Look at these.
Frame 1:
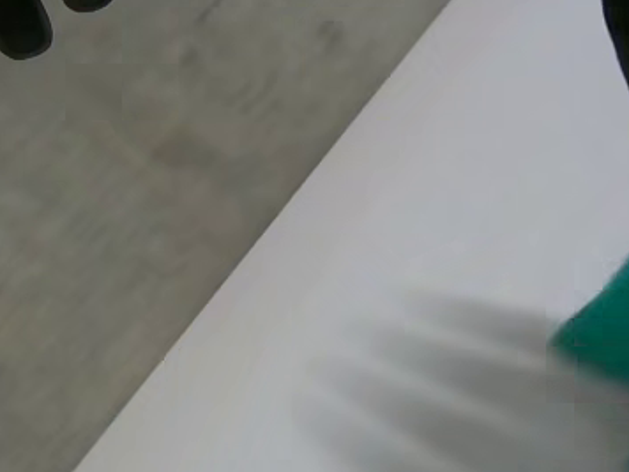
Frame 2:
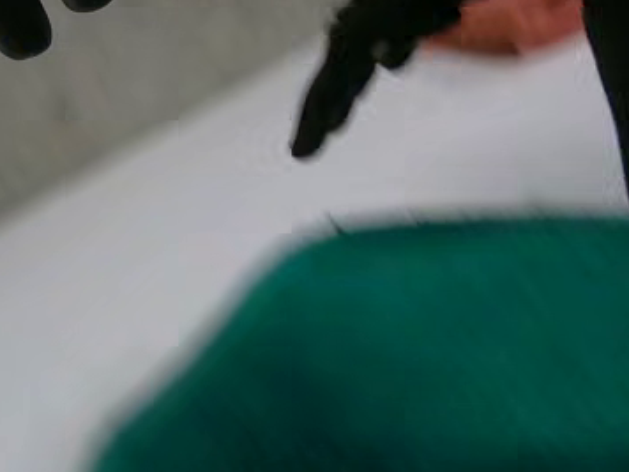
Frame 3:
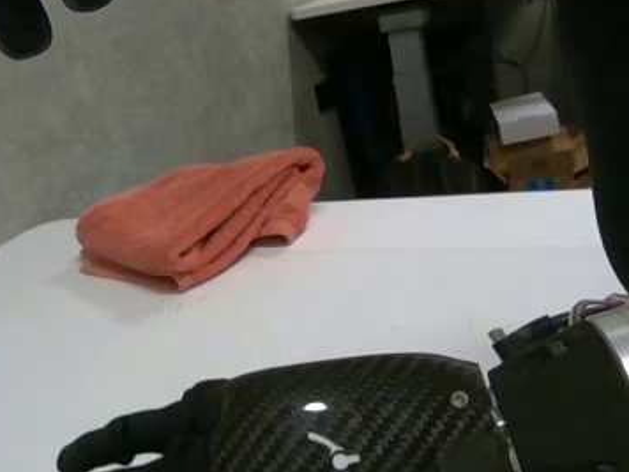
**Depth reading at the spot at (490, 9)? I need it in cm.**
199.0 centimeters

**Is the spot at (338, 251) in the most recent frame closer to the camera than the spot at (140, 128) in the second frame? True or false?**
True

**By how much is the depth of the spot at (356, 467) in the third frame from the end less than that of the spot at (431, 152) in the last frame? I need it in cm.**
155.5 centimeters

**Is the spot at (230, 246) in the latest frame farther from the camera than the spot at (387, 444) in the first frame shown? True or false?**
True

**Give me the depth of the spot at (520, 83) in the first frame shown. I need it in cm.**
43.5 centimeters

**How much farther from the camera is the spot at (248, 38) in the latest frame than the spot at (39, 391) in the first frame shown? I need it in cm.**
96.1 centimeters

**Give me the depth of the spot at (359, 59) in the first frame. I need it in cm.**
67.3 centimeters

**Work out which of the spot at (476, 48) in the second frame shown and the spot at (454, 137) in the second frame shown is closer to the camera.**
The spot at (454, 137) in the second frame shown

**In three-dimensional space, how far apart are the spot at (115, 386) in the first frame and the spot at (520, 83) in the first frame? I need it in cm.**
41.2 centimeters

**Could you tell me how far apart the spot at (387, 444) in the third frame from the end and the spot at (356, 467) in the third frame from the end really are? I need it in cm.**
1.8 centimeters

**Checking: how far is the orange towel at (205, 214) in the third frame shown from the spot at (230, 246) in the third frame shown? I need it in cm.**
3.9 centimeters

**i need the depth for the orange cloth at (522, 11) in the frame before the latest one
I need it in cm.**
52.7 centimeters

